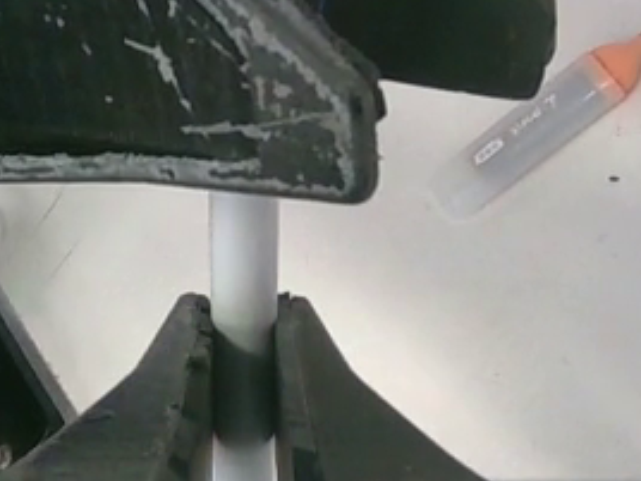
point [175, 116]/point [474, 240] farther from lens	point [474, 240]
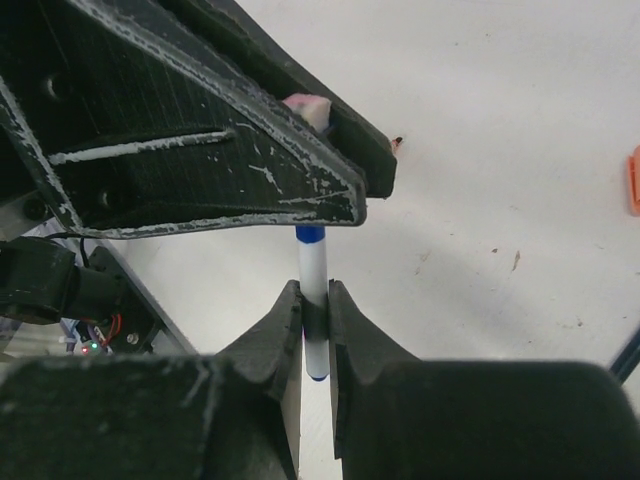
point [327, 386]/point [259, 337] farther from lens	point [327, 386]
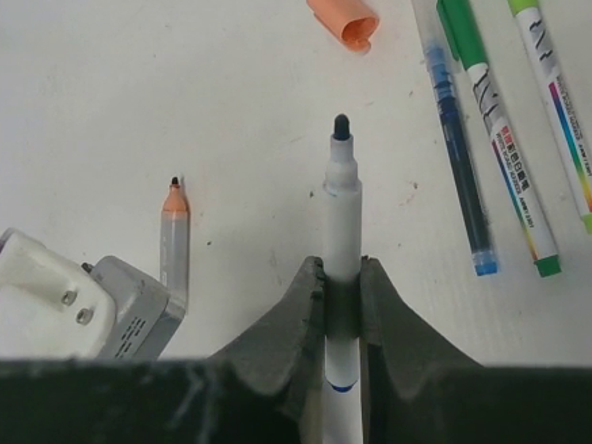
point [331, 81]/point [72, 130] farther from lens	point [72, 130]
